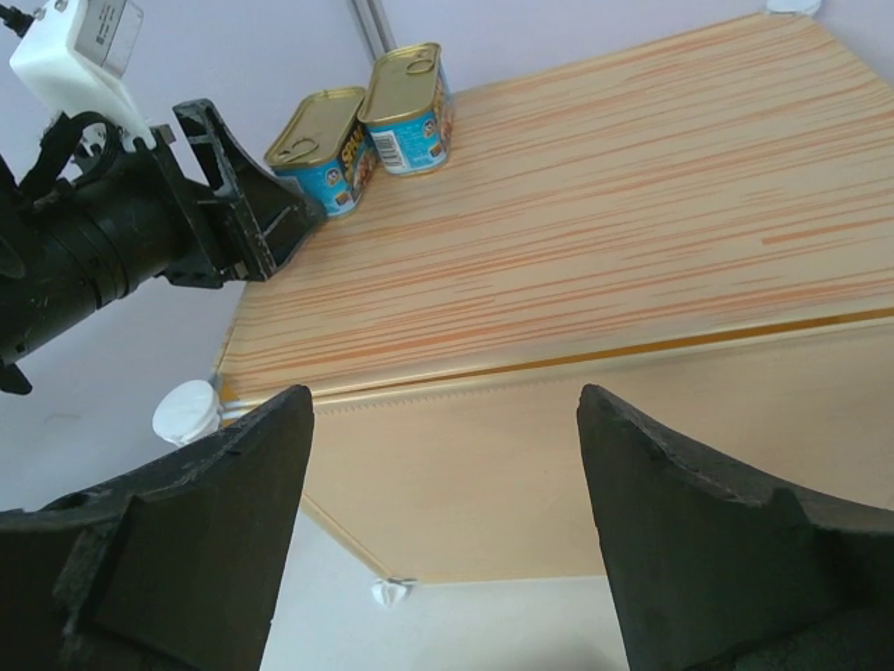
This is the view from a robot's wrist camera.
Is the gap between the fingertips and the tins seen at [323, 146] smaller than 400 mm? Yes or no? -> yes
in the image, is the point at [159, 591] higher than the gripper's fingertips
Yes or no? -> no
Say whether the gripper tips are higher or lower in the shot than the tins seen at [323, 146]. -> lower
